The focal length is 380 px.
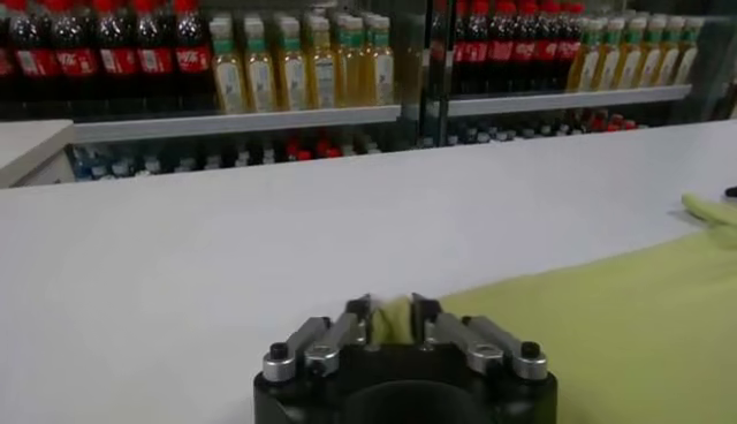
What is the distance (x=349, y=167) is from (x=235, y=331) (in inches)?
9.45

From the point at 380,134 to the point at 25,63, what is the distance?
81.1 cm

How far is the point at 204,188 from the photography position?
370 mm

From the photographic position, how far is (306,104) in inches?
35.93

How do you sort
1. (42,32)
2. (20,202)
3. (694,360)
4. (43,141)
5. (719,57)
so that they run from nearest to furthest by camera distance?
(694,360) < (20,202) < (43,141) < (42,32) < (719,57)

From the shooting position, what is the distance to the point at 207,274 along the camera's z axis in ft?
0.86

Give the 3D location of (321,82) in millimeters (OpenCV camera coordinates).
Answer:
(-111, -321, 900)

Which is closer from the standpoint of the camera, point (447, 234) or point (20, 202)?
point (447, 234)

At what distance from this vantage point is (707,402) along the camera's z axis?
0.18 m

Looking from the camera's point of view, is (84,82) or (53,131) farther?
(84,82)

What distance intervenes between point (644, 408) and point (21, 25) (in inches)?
40.82

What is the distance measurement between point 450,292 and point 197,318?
15.8 centimetres

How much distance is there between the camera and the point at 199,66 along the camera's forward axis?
81.1cm

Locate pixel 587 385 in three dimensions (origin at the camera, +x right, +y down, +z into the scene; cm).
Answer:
(11.0, 8.3, 18.8)

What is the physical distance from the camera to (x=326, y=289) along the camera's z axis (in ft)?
0.82

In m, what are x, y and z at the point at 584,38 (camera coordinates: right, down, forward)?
(0.607, -0.504, 1.059)

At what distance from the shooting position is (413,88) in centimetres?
89.1

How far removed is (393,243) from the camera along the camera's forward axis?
0.971ft

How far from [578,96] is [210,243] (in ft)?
3.74

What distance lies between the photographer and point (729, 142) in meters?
0.52

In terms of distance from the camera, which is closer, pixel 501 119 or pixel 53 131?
pixel 53 131

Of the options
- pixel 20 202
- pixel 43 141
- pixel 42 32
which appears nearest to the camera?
pixel 20 202

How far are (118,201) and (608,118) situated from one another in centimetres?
149.7
